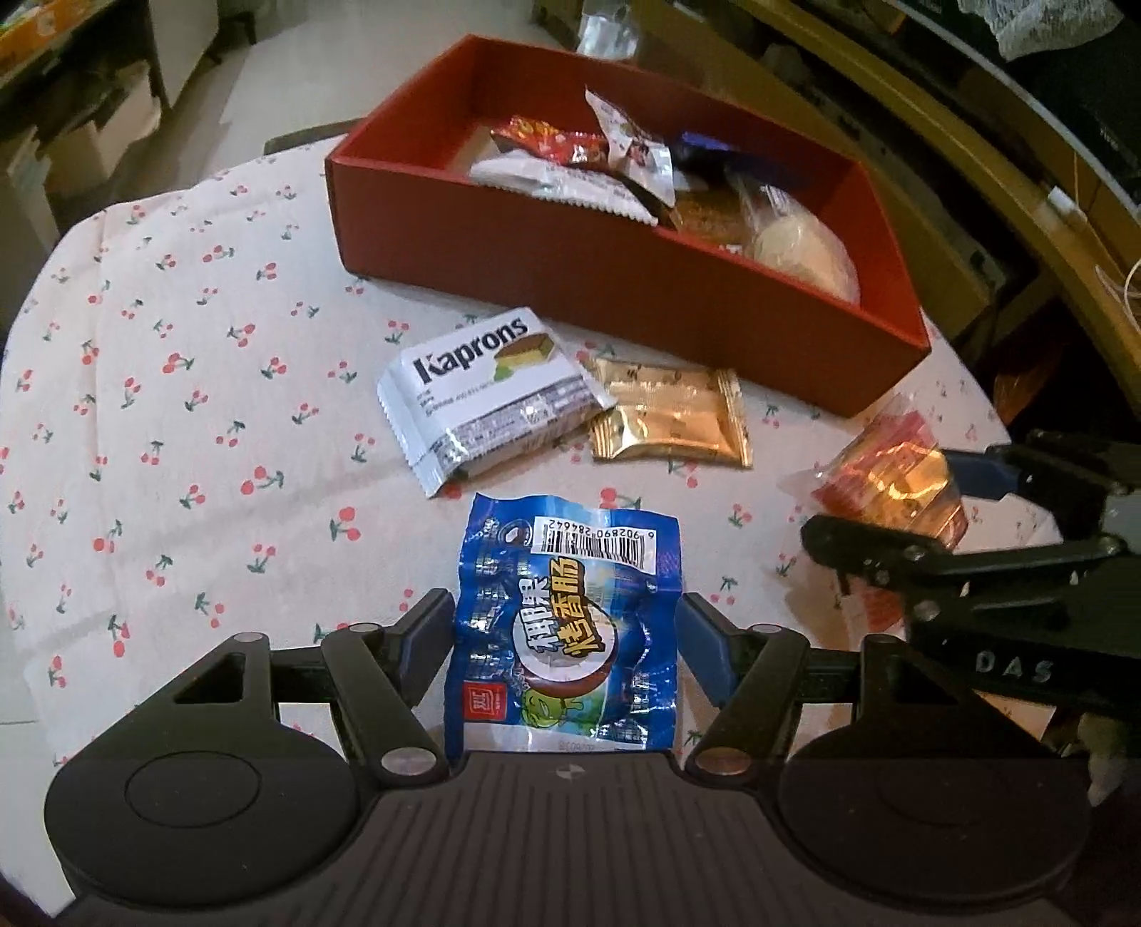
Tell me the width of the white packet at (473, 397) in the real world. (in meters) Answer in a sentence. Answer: The width of the white packet at (473, 397) is 0.077 meters.
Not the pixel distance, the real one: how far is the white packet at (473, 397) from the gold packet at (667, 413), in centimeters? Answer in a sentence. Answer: The white packet at (473, 397) and the gold packet at (667, 413) sit about 8.3 centimeters from each other.
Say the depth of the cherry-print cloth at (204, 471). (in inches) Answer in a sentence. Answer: The z-distance from the camera to the cherry-print cloth at (204, 471) is 7.1 inches.
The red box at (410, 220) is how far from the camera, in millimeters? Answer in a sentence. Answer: The red box at (410, 220) has a depth from the camera of 203 millimeters.
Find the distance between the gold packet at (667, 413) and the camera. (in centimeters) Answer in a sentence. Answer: The gold packet at (667, 413) lies at roughly 22.6 centimeters from the camera.
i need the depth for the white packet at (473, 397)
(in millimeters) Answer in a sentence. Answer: The distance from the camera to the white packet at (473, 397) is 201 millimeters.
